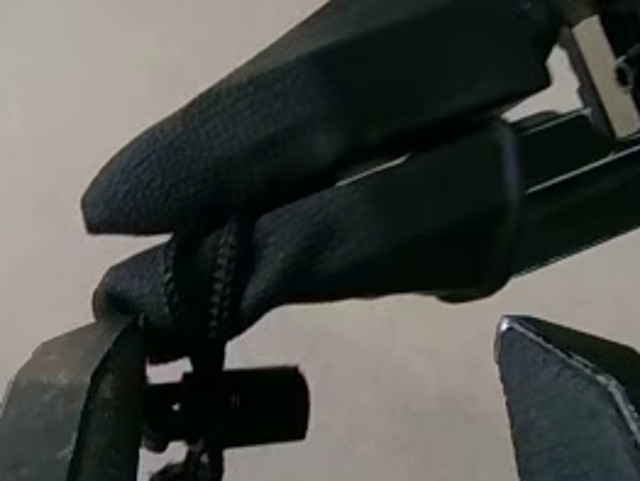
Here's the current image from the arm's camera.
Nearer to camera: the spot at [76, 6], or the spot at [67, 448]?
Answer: spot at [67, 448]
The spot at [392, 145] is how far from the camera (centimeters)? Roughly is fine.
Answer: 11
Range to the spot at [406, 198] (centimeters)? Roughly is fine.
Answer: 11
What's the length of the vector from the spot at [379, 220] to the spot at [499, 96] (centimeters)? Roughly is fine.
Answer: 2
